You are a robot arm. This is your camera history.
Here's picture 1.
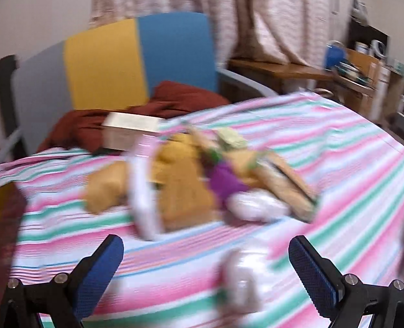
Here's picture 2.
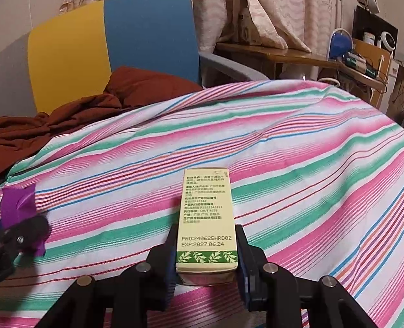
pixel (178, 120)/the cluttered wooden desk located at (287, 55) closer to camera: Pixel (178, 120)
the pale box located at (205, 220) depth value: 104 millimetres
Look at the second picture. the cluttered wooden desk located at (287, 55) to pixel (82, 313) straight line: 896 millimetres
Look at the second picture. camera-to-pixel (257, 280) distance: 68 millimetres
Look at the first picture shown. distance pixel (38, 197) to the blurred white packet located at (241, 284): 353 millimetres
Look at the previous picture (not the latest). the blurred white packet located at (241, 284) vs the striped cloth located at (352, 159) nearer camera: The blurred white packet
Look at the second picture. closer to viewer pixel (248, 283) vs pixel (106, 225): Pixel (248, 283)
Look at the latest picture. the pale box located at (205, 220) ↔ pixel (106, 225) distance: 89 millimetres
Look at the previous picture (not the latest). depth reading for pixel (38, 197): 263 millimetres
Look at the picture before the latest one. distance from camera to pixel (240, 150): 281 millimetres
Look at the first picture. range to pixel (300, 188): 221 millimetres
